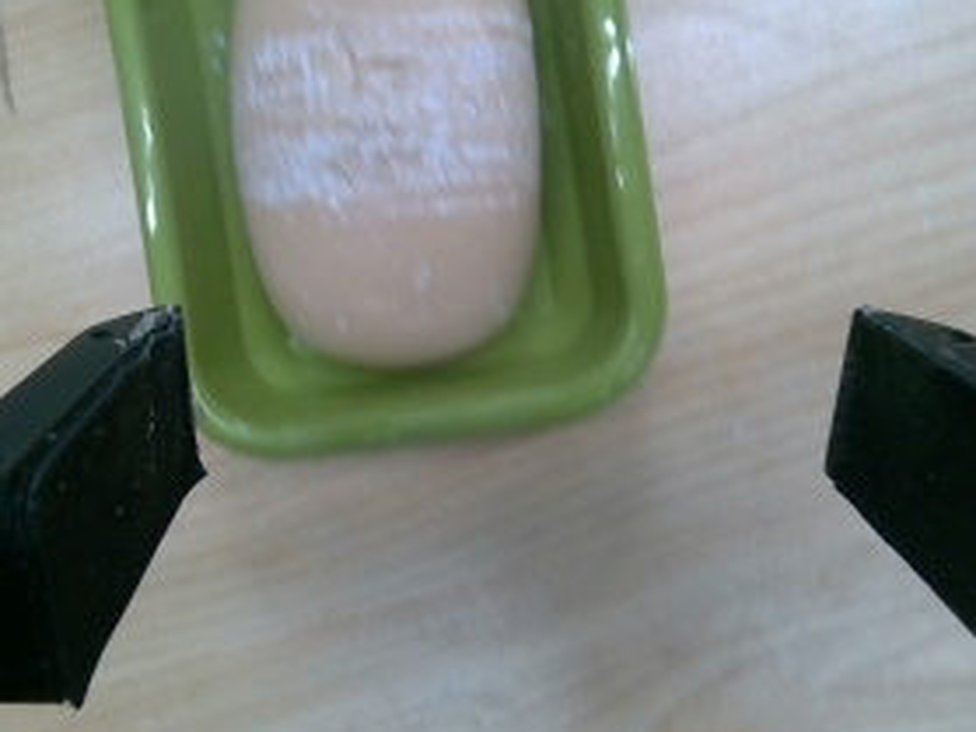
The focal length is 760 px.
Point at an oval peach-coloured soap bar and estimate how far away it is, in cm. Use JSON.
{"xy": [383, 141], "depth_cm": 13.5}
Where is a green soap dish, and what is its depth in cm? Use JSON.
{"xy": [603, 285], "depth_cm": 14.4}
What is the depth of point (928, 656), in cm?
16.5
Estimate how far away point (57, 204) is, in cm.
18.1
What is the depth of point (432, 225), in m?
0.135
